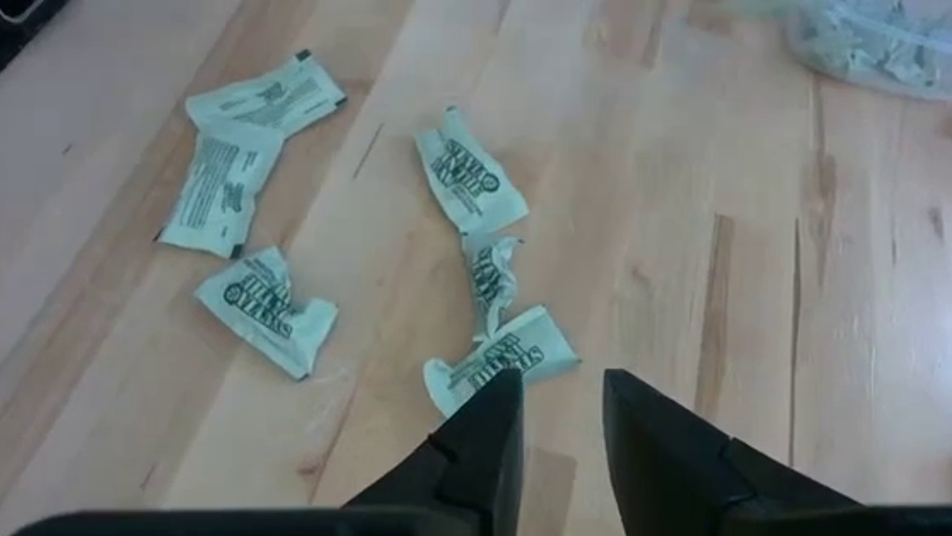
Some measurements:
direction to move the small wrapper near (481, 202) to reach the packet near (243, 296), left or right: left
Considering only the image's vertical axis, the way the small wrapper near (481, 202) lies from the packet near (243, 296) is up.
